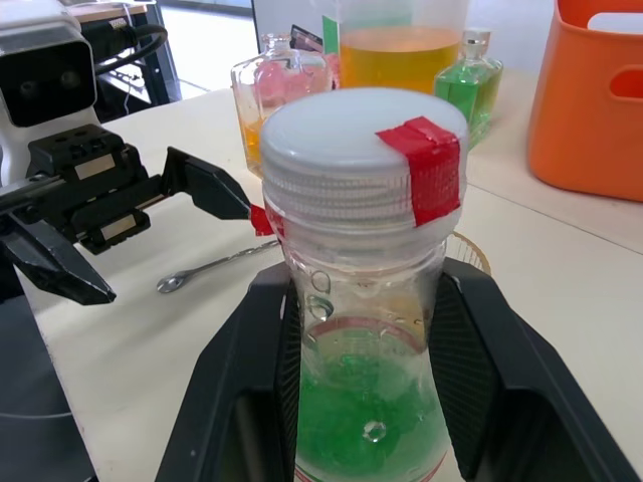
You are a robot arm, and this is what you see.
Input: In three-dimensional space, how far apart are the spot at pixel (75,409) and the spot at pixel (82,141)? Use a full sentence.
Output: The distance from the spot at pixel (75,409) to the spot at pixel (82,141) is 15.4 centimeters.
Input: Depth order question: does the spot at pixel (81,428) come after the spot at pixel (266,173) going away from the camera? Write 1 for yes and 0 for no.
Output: 1
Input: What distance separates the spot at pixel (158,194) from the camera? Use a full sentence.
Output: The depth at the spot at pixel (158,194) is 24.1 centimeters.
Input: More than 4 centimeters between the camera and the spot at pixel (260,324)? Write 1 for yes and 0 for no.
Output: 1
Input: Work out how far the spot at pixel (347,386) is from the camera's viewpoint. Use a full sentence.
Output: From the viewpoint of this photo, the spot at pixel (347,386) is 9.4 centimeters away.
